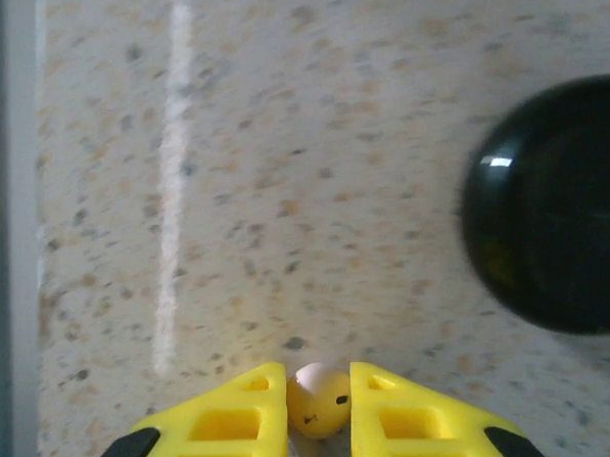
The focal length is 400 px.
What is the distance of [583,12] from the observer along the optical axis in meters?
0.081

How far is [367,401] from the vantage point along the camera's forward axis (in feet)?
0.231

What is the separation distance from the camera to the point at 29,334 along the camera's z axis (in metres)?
0.103

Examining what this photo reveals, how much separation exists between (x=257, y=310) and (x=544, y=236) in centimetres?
6.2

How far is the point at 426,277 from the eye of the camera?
3.58 inches

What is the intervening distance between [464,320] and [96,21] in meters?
0.105

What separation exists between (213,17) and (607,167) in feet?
0.268

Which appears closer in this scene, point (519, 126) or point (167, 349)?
point (519, 126)

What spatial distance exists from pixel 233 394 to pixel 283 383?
0.41 inches

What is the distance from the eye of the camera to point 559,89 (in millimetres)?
71

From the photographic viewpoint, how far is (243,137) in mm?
88

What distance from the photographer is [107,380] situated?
9.9 cm

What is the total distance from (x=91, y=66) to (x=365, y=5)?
60 millimetres

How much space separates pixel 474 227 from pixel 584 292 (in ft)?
0.076

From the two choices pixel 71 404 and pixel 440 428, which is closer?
pixel 440 428

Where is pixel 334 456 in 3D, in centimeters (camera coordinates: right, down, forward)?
(0.7, 5.7, 9.8)

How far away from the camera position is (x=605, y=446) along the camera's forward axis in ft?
0.312

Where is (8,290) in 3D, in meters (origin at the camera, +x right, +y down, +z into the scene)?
(-0.076, 0.016, 0.102)

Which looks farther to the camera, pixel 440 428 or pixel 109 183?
pixel 109 183

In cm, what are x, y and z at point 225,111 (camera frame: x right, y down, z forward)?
(-1.7, -2.5, 8.8)

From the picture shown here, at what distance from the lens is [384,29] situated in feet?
0.275
